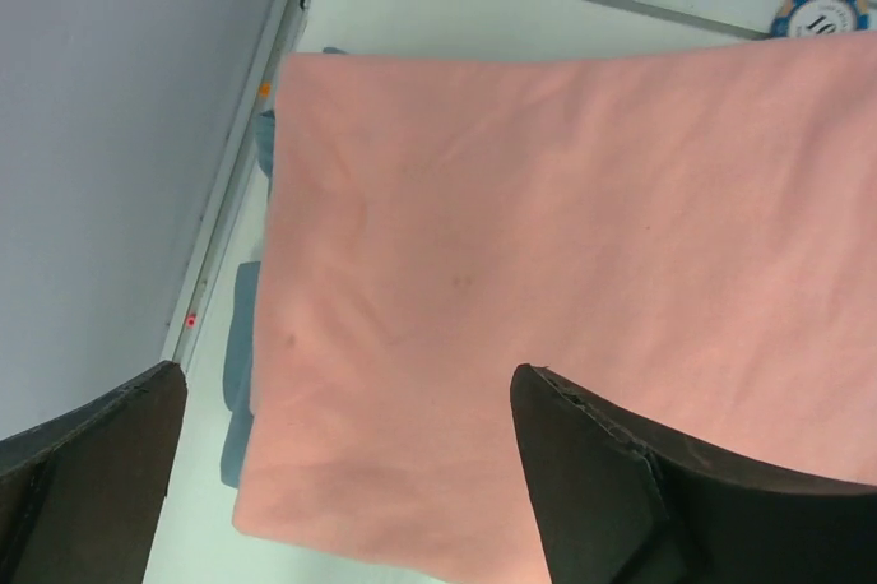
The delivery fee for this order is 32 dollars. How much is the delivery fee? The delivery fee is 32 dollars.
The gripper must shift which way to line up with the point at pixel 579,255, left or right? Right.
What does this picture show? A pink piece of fabric lies over some blue-grey fabric on a white surface, with two dark gripper fingers in front and part of a poker chip in the top right corner.
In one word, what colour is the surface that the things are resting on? White
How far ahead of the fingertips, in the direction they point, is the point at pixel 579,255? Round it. Around 9 cm.
